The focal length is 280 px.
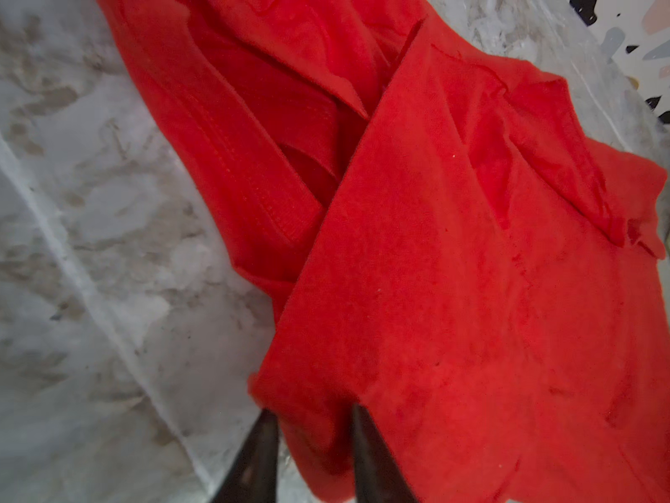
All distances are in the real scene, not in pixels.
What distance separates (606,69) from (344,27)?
419 mm

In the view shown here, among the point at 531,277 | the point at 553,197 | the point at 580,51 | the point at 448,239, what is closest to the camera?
the point at 448,239

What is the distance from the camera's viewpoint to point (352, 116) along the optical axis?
130mm

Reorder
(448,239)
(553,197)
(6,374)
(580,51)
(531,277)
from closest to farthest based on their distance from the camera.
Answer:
1. (6,374)
2. (448,239)
3. (531,277)
4. (553,197)
5. (580,51)

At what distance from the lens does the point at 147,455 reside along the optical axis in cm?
9.4

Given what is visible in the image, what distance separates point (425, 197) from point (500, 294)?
8.4 centimetres

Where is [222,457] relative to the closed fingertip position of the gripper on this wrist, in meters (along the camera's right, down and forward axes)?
(-0.037, 0.021, 0.014)

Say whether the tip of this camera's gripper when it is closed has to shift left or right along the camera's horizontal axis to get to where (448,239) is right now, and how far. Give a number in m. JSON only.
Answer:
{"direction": "right", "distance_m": 0.061}

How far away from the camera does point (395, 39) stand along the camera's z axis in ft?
0.515

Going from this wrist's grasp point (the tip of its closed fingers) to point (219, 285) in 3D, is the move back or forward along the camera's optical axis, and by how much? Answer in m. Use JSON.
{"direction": "forward", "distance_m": 0.024}

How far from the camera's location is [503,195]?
0.640 feet

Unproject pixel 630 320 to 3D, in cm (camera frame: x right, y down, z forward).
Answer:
(28.4, 6.2, 28.8)

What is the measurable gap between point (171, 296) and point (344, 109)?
4.14 inches

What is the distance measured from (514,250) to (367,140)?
5.79 inches

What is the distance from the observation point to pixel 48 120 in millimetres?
97

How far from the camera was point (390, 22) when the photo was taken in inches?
6.19

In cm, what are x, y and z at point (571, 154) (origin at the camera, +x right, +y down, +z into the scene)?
(19.9, -7.6, 25.5)

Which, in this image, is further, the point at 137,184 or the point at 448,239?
the point at 448,239

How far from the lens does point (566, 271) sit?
24.4 cm

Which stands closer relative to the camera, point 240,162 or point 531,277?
point 240,162

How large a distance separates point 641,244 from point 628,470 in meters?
0.212

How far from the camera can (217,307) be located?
11.4 centimetres

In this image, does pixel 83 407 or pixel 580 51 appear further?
pixel 580 51

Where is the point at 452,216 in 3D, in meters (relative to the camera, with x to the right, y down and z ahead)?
(0.058, -0.016, 0.146)

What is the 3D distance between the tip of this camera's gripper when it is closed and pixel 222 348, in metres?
0.048

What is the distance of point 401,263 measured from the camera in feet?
0.403

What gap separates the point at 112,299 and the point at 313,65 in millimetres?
117
